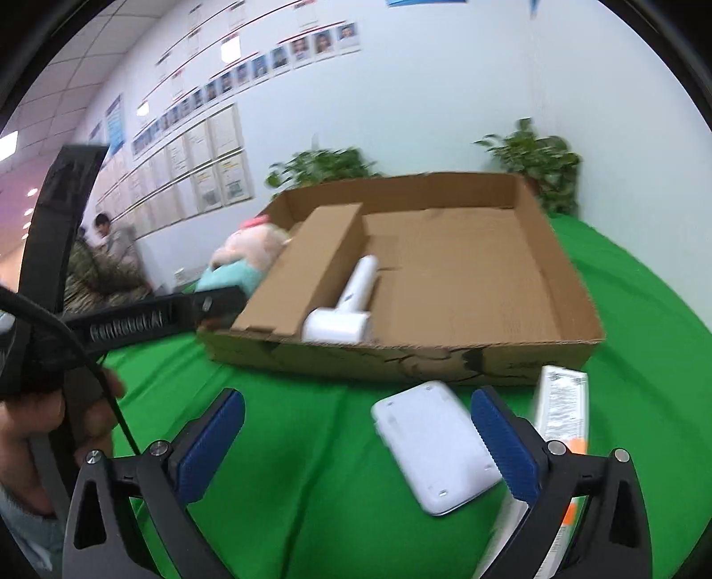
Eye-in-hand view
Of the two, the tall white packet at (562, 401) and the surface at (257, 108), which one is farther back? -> the surface at (257, 108)
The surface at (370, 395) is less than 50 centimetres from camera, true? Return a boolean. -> true
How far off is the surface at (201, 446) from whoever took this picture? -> 7.3 centimetres
